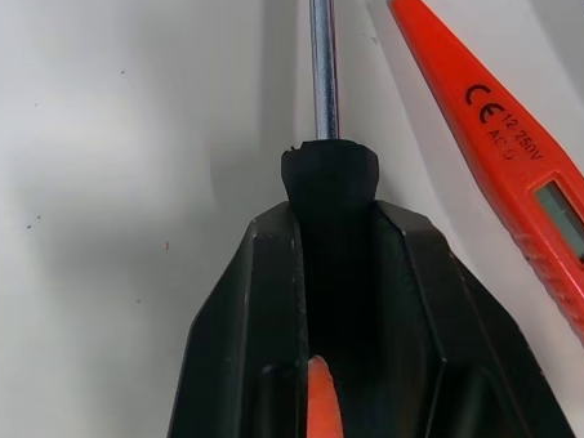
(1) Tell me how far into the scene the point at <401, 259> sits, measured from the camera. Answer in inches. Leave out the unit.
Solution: 3.0
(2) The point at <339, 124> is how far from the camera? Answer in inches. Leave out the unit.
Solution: 4.1
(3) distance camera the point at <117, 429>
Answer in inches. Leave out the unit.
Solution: 3.9
